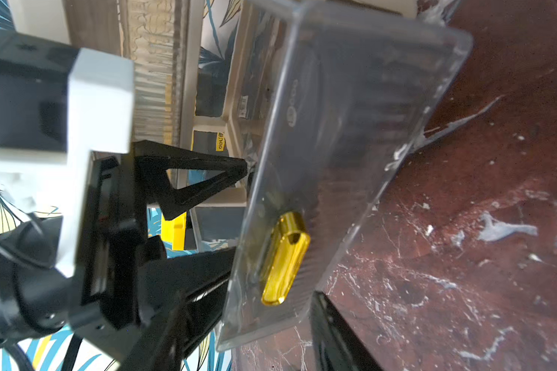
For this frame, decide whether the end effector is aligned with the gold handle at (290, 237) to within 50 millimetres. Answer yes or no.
Yes.
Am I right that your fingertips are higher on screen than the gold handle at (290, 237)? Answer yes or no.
No.
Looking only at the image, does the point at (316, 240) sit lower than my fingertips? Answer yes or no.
No.
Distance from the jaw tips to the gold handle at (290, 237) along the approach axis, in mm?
16 millimetres.
